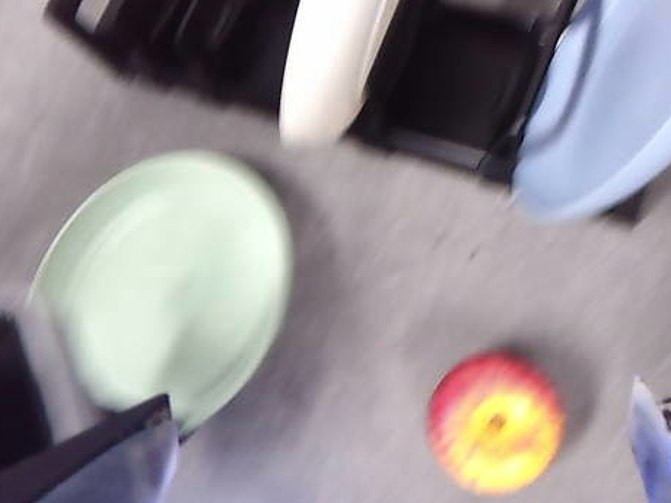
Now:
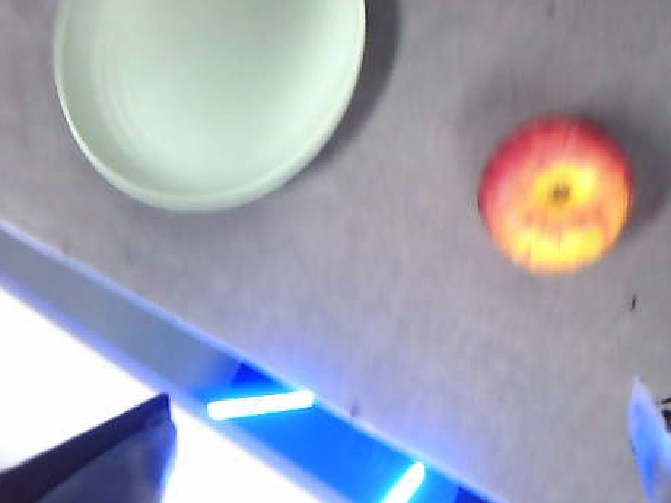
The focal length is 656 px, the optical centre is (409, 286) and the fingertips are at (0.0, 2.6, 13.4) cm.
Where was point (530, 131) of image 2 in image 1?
[467, 367]
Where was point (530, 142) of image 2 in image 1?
[468, 377]
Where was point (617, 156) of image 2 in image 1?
[544, 387]
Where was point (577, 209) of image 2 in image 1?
[516, 434]
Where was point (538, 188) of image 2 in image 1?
[479, 419]
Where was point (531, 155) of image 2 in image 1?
[470, 389]
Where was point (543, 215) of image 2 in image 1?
[486, 442]
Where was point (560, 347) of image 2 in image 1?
out of view
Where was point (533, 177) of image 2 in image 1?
[473, 408]
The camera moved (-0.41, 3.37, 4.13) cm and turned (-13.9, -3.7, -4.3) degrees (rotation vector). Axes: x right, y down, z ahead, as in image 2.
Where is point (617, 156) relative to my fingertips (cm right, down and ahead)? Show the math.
Match in image 1: (544, 387)
Lens distortion: small
Corrected for the turn = (544, 387) rotated by (13.9, 3.7, 4.3) degrees = (585, 239)
Disparity in y = 239 − 156 = 83 px
Pixels from centre = 239 − 286 = -47 px
Depth = (focal length × move down − pixels from centre × move ahead) ÷ disparity = (656 × 3.37 − (-47) × 4.13) ÷ 83 = (2210.72 − (-194.11)) ÷ 83 = 2404.83 ÷ 83 = 29.0 cm
Right of the camera = (x − centre x) × depth ÷ focal length = (617 − 409) × 29.0 ÷ 656 = 9.2 cm
Down from the camera = (y − centre y) × depth ÷ focal length = (156 − 286) × 29.0 ÷ 656 = -5.7 cm
Offset = (right, down, depth) − fingertips = (9.2, -5.7, 29.0) − (0.0, 2.6, 13.4) = (9.2, -8.3, 15.6) cm
Between the fingers? no
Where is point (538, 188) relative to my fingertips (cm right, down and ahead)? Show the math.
Match in image 1: (479, 419)
Lens distortion: small
Corrected for the turn = (479, 419) rotated by (13.9, 3.7, 4.3) degrees = (516, 265)
Disparity in y = 265 − 188 = 77 px
Pixels from centre = 265 − 286 = -21 px
Depth = (focal length × move down − pixels from centre × move ahead) ÷ disparity = (656 × 3.37 − (-21) × 4.13) ÷ 77 = (2210.72 − (-86.73)) ÷ 77 = 2297.45 ÷ 77 = 29.8 cm
Right of the camera = (x − centre x) × depth ÷ focal length = (538 − 409) × 29.8 ÷ 656 = 5.9 cm
Down from the camera = (y − centre y) × depth ÷ focal length = (188 − 286) × 29.8 ÷ 656 = -4.5 cm
Offset = (right, down, depth) − fingertips = (5.9, -4.5, 29.8) − (0.0, 2.6, 13.4) = (5.9, -7.1, 16.4) cm
Between the fingers? no
